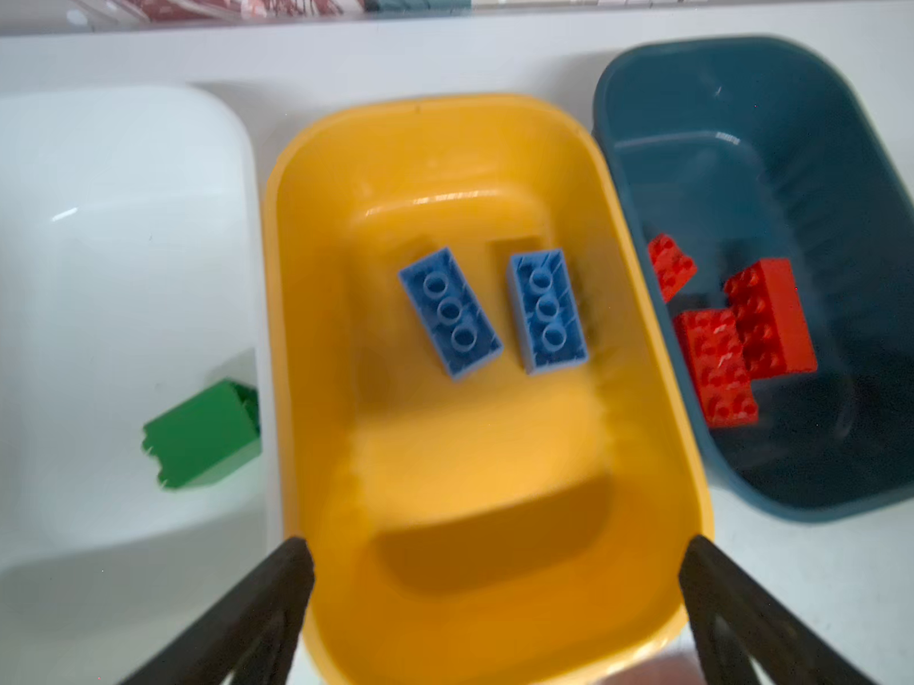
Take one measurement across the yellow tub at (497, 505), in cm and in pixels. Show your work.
True size ≈ 16.5 cm
Opposite edges: (277, 407), (672, 377)
Size in pixels = √((672 - 277)² + (407 - 377)²) = 396 px
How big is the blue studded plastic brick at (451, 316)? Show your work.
True size ≈ 6.5 cm
Opposite edges: (420, 260), (479, 366)
Size in pixels = √((479 - 420)² + (366 - 260)²) = 121 px
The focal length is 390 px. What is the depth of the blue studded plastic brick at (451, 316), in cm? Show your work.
Depth = focal length × true size / size in pixels = 390 × 6.5 / 121 = 21.0 cm
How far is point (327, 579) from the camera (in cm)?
14.9
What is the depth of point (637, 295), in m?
0.179
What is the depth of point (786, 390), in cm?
24.2
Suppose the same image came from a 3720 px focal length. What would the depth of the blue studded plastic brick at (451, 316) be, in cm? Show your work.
Depth = focal length × true size / size in pixels = 3720 × 6.5 / 121 = 199.8 cm
